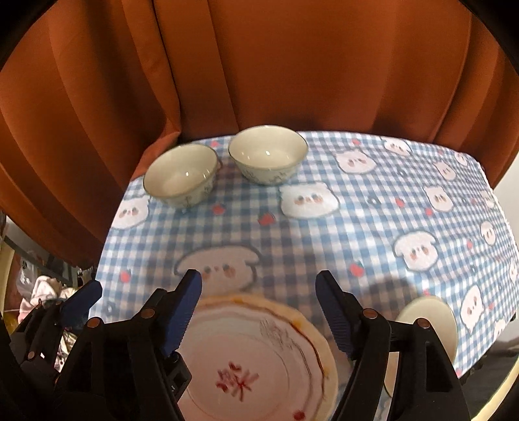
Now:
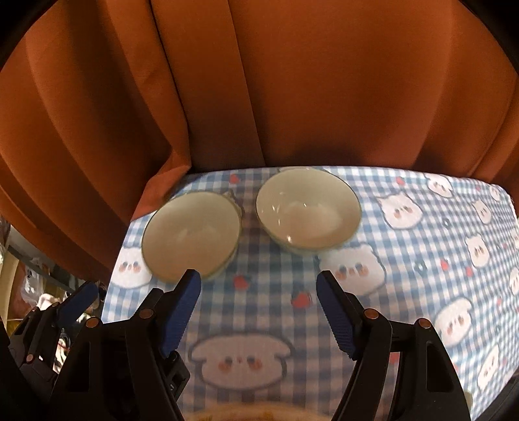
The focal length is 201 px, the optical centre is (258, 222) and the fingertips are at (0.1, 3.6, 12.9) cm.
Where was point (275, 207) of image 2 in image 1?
[244, 152]
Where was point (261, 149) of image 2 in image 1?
[236, 119]
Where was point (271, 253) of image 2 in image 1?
[242, 188]
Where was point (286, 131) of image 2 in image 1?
[254, 105]
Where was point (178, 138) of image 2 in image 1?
[172, 109]
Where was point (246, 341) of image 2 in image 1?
[222, 253]
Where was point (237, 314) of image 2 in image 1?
[215, 233]
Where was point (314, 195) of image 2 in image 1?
[273, 143]
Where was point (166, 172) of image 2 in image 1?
[161, 139]
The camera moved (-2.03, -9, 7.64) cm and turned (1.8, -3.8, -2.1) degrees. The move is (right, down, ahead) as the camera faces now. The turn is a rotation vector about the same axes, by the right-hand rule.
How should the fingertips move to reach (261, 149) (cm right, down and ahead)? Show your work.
Match in image 1: (236, 119)
Lens distortion: too large to triangulate
Estimated depth ≈ 34.0 cm
Right of the camera ≈ 0.6 cm
Down from the camera ≈ -13.0 cm
Offset = (right, down, depth) - fingertips = (0.6, -13.0, 34.0) - (0.1, 3.6, 12.9) = (0.5, -16.6, 21.1) cm
Is that point where the fingertips would close? no
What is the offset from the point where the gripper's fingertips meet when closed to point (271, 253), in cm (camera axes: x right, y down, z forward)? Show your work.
Match in image 1: (242, 188)
Lens distortion: small
Corrected for the turn = (242, 188) rotated by (-1.8, 3.8, 2.1) degrees = (257, 194)
Parallax in y = 194 - 253 = -59 px
Pixels from centre = 194 - 222 = -28 px
Depth = (focal length · move down - pixels from centre · move ahead) / parallax = (201 · (-9) - (-28) · 7.64) / (-59) = (-1809 - (-213.92)) / (-59) = -1595.08 / (-59) = 27.0 cm
Right of the camera = (x - centre x) · depth / focal length = (271 - 258) · 27.0 / 201 = 1.7 cm
Down from the camera = (y - centre y) · depth / focal length = (253 - 222) · 27.0 / 201 = 4.2 cm
Offset = (right, down, depth) - fingertips = (1.7, 4.2, 27.0) - (0.1, 3.6, 12.9) = (1.6, 0.6, 14.1) cm
Is that point where the fingertips would close? no
